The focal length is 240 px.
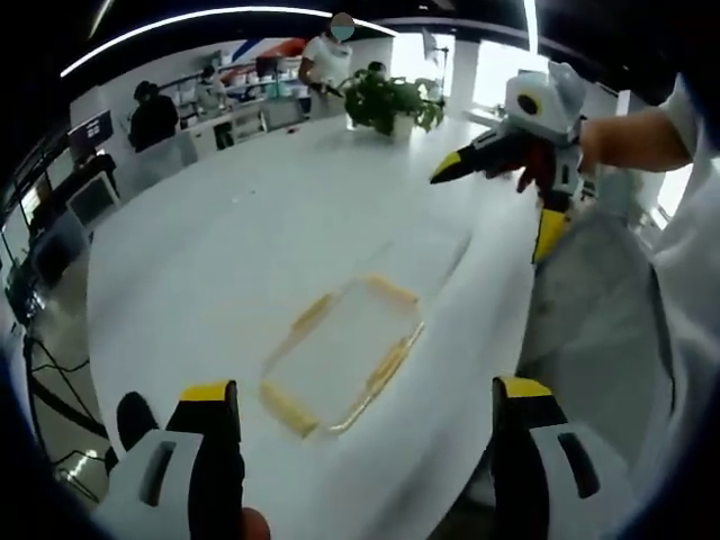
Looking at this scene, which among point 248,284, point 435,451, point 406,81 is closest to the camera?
point 435,451

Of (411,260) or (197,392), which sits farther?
(411,260)

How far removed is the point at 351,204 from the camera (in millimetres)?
451

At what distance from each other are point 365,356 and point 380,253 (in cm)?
16.2

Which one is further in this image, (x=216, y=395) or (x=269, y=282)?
(x=269, y=282)

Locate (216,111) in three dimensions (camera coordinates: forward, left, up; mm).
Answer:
(2527, 2303, 2436)

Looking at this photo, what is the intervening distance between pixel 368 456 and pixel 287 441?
7.5cm

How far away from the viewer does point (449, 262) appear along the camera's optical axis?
0.34 m

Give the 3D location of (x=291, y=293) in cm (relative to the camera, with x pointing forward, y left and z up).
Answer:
(29.4, 9.5, -2.9)

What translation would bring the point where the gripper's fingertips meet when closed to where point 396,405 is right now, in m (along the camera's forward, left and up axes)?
(0.078, -0.032, -0.079)

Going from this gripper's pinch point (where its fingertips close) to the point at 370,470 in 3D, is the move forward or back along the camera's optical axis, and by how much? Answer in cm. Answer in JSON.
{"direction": "forward", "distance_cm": 3.1}

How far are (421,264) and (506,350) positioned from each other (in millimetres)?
169

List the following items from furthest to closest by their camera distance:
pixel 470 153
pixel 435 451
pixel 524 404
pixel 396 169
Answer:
pixel 396 169 → pixel 470 153 → pixel 435 451 → pixel 524 404

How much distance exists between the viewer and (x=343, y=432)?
0.596 ft

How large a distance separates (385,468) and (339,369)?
0.11m

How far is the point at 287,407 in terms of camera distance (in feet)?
0.64

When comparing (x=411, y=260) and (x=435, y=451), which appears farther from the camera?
(x=411, y=260)

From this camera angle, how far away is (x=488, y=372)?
222mm

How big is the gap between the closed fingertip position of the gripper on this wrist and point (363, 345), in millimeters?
127

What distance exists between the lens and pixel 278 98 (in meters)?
2.25

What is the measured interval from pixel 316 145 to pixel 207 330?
0.72 m

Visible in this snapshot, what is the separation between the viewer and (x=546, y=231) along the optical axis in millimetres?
155

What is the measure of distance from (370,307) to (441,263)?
13.2 centimetres

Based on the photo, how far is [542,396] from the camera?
68 mm

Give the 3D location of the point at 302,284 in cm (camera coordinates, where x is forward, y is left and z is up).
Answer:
(30.6, 8.4, -1.8)

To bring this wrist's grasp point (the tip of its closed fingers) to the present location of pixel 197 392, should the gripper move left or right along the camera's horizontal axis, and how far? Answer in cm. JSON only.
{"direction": "left", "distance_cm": 6.8}

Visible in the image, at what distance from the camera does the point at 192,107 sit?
2598mm
